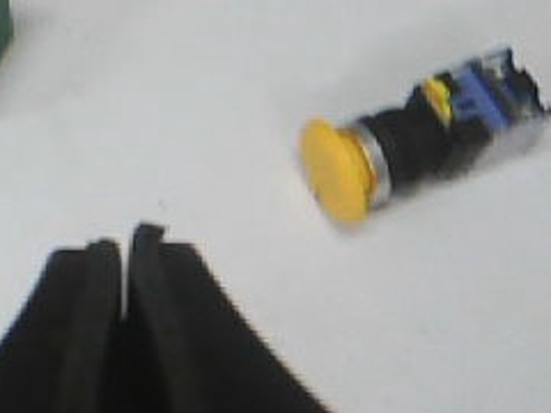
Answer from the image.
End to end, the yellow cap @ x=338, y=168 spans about 0.035 metres.
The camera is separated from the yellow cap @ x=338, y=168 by 0.361 metres.
